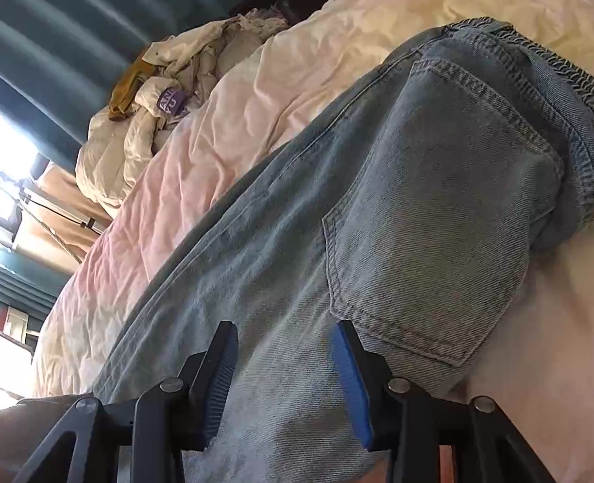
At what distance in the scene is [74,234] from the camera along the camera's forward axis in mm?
1215

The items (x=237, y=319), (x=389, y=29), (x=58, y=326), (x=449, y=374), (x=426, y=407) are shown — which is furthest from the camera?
(x=58, y=326)

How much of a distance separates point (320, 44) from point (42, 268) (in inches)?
72.77

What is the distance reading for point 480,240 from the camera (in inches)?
4.97

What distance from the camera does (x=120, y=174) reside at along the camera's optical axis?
89.0 centimetres

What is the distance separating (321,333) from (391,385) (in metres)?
0.08

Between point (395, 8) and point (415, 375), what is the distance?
0.43 m

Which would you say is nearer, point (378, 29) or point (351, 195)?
point (351, 195)

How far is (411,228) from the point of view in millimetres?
137

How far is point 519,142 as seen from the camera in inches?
5.13

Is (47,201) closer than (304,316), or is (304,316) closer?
(304,316)

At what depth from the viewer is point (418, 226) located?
136 millimetres

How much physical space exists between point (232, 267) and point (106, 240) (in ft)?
1.30

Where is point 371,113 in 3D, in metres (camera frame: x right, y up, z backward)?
(0.059, 0.100, -0.213)

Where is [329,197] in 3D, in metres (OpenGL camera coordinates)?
(0.023, 0.031, -0.209)

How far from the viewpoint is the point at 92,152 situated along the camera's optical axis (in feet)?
2.98

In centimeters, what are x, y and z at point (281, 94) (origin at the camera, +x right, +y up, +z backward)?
(-1.9, 19.8, -36.8)

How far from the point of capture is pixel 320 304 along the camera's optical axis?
16.5 cm

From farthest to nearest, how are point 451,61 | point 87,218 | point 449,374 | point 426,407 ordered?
point 87,218
point 451,61
point 449,374
point 426,407

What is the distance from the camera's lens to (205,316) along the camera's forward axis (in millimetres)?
226

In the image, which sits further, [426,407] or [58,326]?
[58,326]

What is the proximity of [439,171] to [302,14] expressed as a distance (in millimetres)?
850

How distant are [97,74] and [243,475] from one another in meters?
1.52
